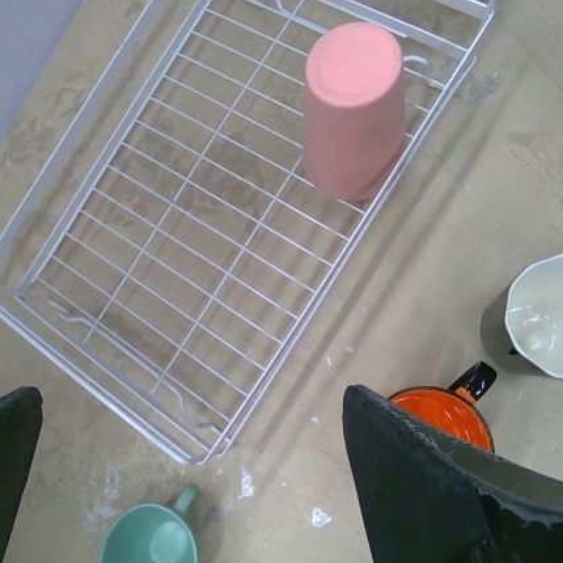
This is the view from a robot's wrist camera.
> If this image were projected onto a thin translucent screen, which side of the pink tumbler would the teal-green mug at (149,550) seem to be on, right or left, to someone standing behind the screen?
right
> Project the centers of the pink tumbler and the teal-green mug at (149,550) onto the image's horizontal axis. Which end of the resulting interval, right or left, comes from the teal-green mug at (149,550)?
left
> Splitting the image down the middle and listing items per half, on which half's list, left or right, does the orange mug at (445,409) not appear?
left
